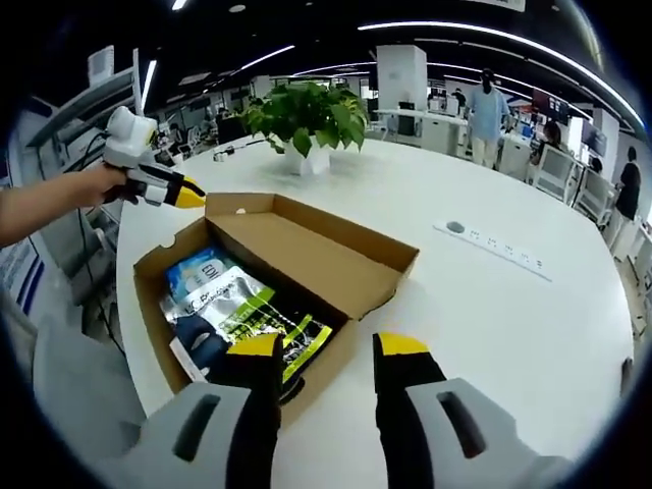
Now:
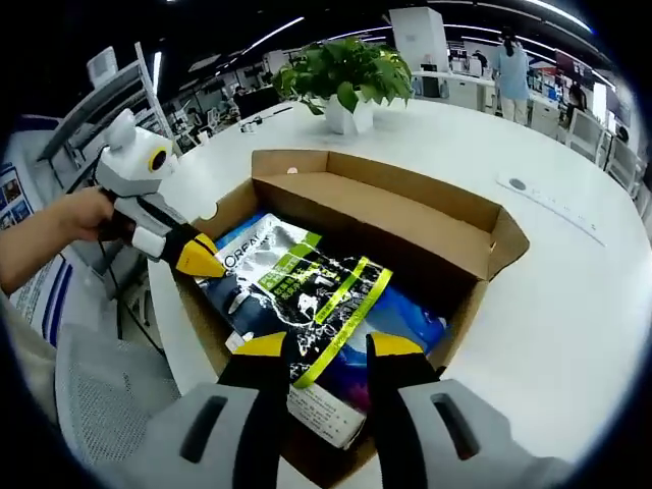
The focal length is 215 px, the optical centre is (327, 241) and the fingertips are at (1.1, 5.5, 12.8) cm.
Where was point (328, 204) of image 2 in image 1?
[252, 249]
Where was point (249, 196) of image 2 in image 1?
[200, 232]
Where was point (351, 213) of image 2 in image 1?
[267, 258]
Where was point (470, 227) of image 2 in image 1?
[384, 269]
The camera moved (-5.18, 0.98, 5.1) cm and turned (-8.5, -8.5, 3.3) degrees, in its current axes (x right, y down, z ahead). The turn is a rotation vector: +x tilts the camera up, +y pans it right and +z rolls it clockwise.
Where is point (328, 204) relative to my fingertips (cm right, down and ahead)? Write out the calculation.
Match in image 1: (252, 249)
Lens distortion: too large to triangulate
Estimated depth ≈ 19.6 cm
Right of the camera = (x − centre x) × depth ÷ focal length = (328 − 327) × 19.6 ÷ 215 = 0.1 cm
Down from the camera = (y − centre y) × depth ÷ focal length = (204 − 241) × 19.6 ÷ 215 = -3.4 cm
Offset = (right, down, depth) − fingertips = (0.1, -3.4, 19.6) − (1.1, 5.5, 12.8) = (-1.0, -8.9, 6.8) cm
Is that point where the fingertips would close? no
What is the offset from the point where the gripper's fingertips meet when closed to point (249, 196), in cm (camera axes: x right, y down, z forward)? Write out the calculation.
Match in image 1: (200, 232)
Lens distortion: too large to triangulate
Estimated depth ≈ 28.2 cm
Right of the camera ≈ -10.9 cm
Down from the camera ≈ -6.3 cm
Offset = (right, down, depth) − fingertips = (-10.9, -6.3, 28.2) − (1.1, 5.5, 12.8) = (-12.0, -11.8, 15.4) cm
Is that point where the fingertips would close? no
